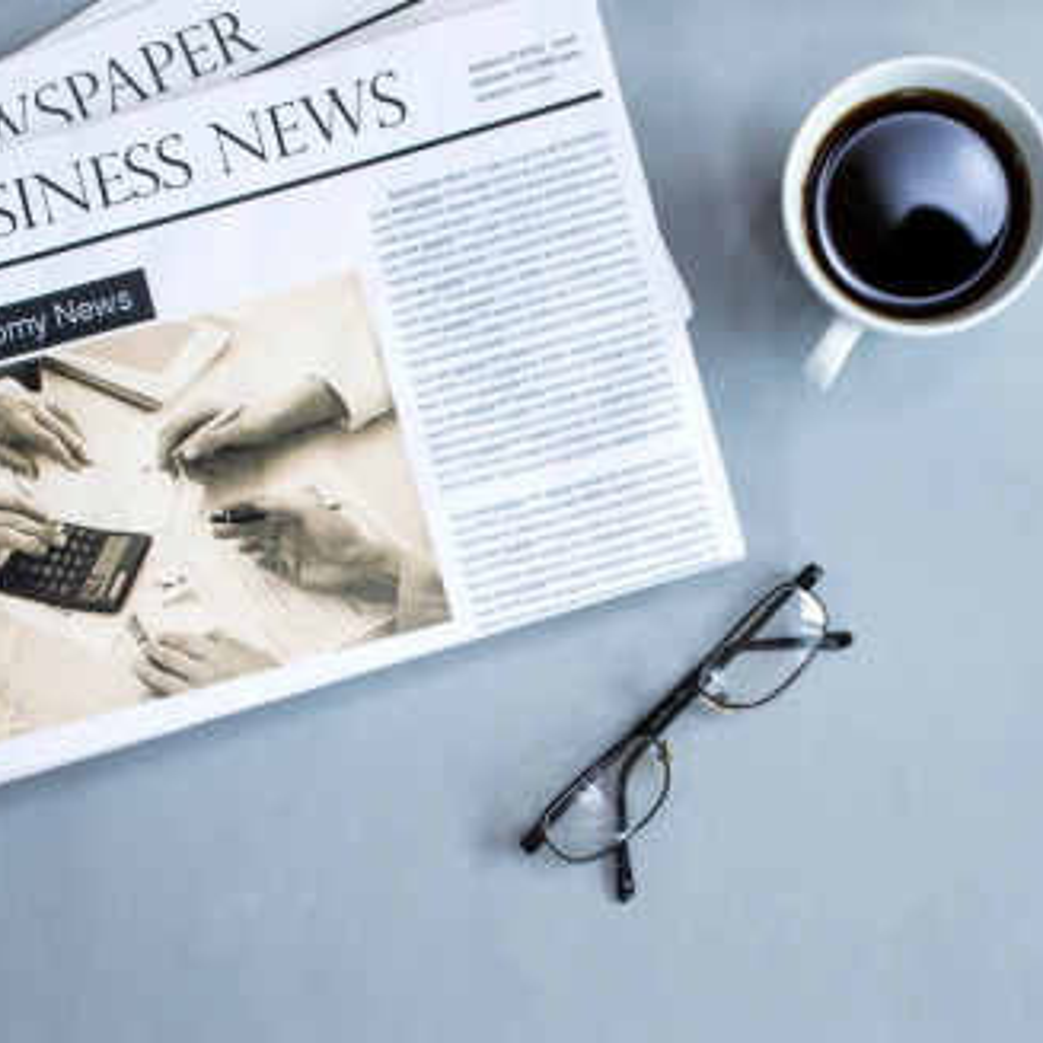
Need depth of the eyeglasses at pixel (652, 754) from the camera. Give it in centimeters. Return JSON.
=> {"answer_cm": 40.5}
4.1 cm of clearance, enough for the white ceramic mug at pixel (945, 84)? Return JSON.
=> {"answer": false}
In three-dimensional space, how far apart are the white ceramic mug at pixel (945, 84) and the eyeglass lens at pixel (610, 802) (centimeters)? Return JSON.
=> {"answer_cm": 25.0}
